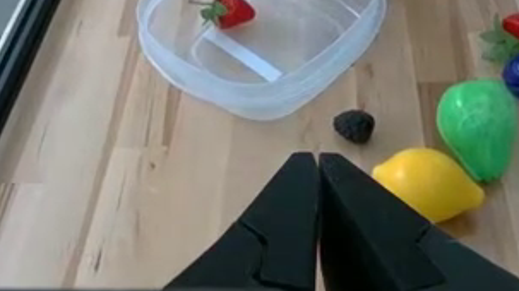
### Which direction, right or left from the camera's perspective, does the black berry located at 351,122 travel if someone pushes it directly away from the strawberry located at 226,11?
right

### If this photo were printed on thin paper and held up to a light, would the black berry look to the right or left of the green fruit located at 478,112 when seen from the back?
right

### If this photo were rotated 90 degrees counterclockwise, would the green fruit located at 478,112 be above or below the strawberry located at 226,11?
above

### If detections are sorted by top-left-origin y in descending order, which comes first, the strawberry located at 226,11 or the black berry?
the black berry

